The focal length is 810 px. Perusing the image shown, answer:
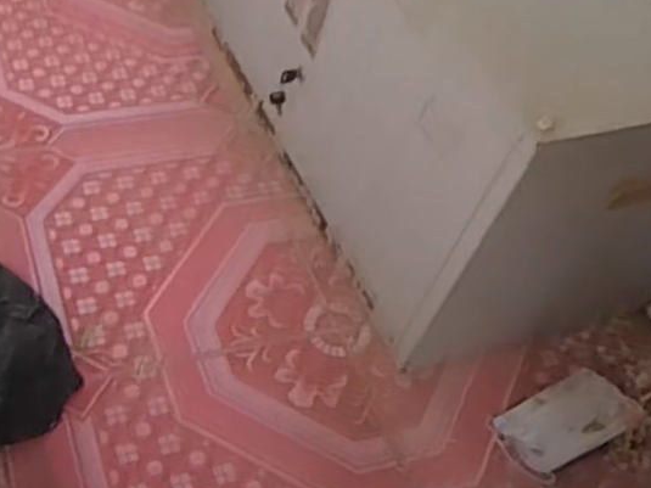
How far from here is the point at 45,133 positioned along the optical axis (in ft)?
3.770

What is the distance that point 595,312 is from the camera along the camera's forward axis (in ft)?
3.739

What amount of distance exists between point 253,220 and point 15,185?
336mm

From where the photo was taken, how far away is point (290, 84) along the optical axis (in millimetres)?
1124

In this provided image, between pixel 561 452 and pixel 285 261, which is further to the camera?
pixel 285 261

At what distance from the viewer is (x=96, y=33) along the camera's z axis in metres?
1.324

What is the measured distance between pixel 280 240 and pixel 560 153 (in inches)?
17.09

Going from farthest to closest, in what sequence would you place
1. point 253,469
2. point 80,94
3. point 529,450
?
point 80,94, point 529,450, point 253,469

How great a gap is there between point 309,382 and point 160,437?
19.9cm

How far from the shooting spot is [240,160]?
3.937 ft

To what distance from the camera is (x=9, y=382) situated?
32.44 inches

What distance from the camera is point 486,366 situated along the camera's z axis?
106.4 cm

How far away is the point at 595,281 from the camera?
109.6 cm

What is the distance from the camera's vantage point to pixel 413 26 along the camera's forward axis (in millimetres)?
873

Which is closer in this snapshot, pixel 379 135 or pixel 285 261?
pixel 379 135

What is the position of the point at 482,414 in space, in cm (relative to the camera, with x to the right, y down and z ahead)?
(18.4, 20.7, 101.6)

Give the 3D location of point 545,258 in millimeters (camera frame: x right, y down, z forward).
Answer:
(246, 19, 995)

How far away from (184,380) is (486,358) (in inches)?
15.19

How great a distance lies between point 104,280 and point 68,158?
0.221m

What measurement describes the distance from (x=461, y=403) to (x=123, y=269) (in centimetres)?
45.7

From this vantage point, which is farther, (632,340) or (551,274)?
(632,340)

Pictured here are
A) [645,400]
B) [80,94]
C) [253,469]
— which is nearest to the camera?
[253,469]

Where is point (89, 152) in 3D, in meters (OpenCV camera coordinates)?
(-0.343, -0.134, 1.146)
